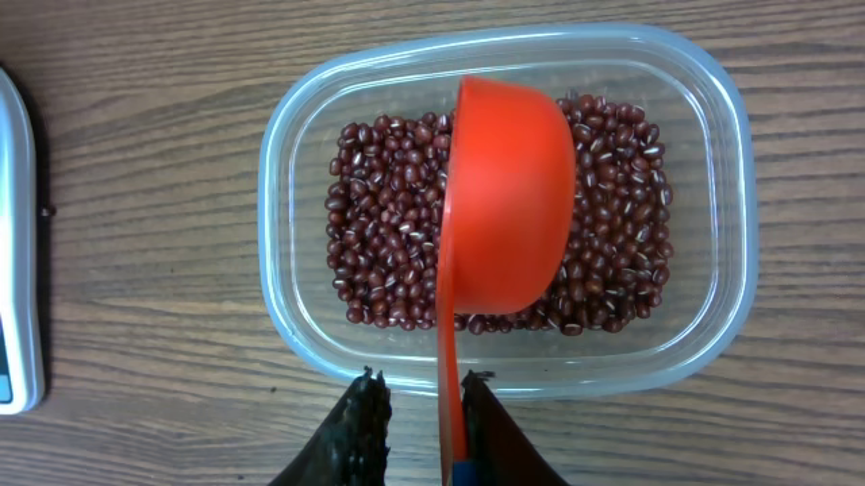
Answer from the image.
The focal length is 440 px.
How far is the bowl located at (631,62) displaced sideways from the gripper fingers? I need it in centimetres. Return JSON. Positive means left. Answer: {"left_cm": -6.5}
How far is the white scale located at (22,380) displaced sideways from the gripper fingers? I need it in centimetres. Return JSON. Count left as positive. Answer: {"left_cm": 22.6}
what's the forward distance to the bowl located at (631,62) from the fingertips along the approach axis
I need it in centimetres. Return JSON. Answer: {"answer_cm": 8.1}
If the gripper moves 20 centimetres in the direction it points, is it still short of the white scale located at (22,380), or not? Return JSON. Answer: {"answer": false}
